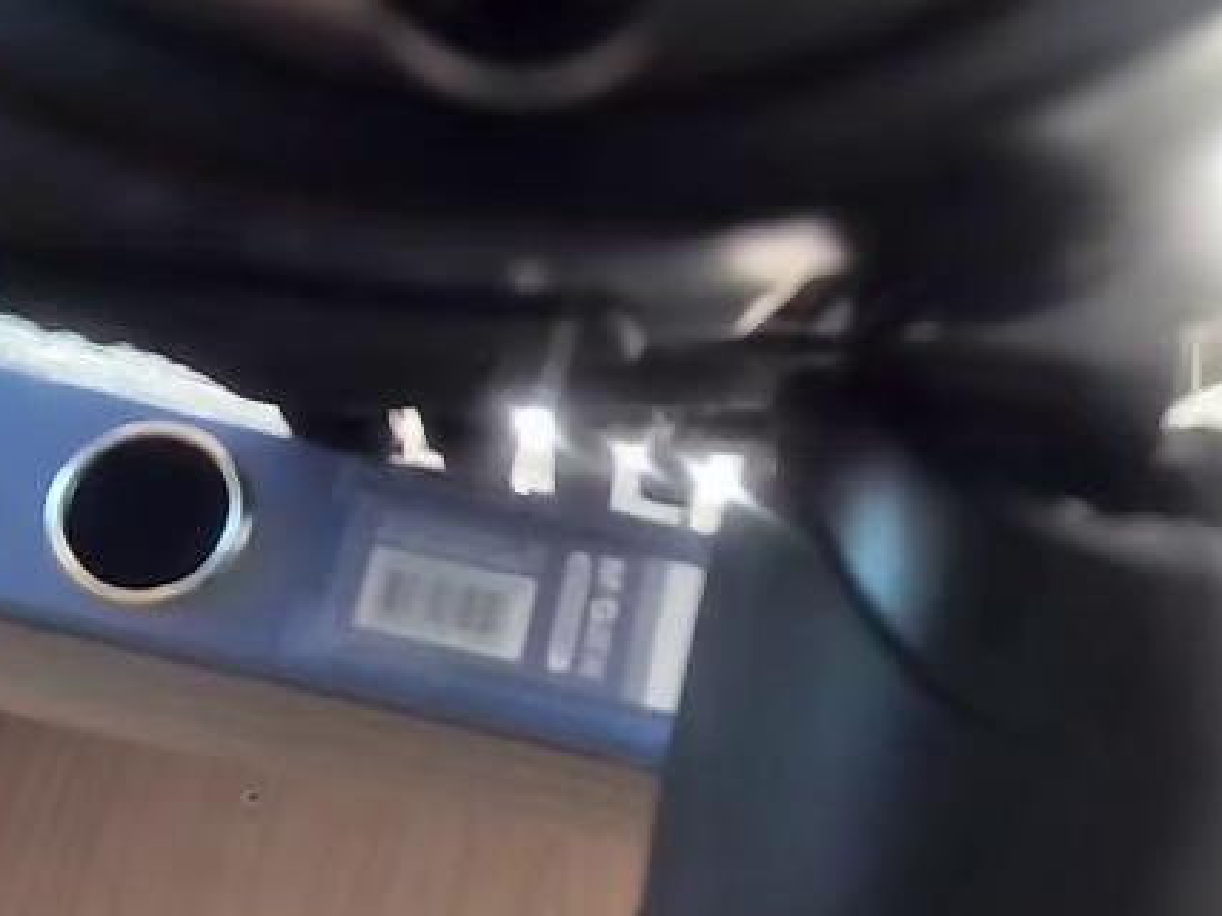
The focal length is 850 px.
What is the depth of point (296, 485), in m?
0.133
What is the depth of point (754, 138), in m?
0.060
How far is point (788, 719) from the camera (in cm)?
5.5
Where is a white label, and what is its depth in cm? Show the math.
Position in the image: (473, 611)
Opposite edges: (363, 586), (531, 622)
Apparent size = sqrt((531 - 363)^2 + (622 - 586)^2) = 172 px
Physical size: about 3.3 cm
Distance from the camera = focal length * physical size / apparent size = 850 * 3.3 / 172 = 16.3 cm
